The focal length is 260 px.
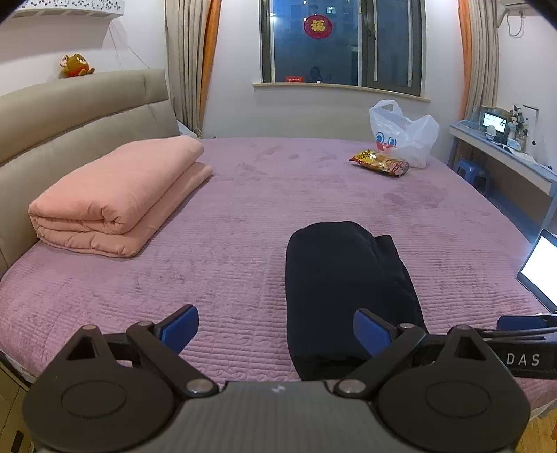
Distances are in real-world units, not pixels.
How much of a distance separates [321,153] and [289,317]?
3.599 feet

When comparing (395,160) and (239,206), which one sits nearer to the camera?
(239,206)

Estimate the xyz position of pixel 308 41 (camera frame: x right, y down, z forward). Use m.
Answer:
(0.280, -1.738, 1.731)

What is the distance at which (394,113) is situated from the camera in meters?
1.28

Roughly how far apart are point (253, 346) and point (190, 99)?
7.138ft

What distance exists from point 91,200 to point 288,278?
1.812 ft

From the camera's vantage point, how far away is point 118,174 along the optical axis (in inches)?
26.45

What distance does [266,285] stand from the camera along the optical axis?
1.731 feet

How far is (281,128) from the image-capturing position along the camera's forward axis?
212.2 centimetres

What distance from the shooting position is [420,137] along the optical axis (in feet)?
3.64

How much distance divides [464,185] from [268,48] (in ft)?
6.10

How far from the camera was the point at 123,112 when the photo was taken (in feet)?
3.77

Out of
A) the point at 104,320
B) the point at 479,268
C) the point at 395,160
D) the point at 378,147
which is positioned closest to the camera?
the point at 104,320

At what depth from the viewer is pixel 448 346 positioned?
7.0cm

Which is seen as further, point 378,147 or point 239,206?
point 378,147

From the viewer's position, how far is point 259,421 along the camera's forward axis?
0.05 m

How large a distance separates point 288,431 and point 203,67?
2.40 m

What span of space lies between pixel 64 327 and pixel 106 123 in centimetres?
107.5

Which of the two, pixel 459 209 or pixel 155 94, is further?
pixel 155 94

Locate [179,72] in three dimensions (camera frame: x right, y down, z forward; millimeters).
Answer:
(-813, -1445, 1741)

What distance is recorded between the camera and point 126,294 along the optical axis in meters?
0.50

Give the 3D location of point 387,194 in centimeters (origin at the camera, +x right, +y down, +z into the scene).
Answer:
(41.2, -18.7, 89.6)

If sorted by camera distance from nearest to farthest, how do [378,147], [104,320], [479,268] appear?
[104,320], [479,268], [378,147]
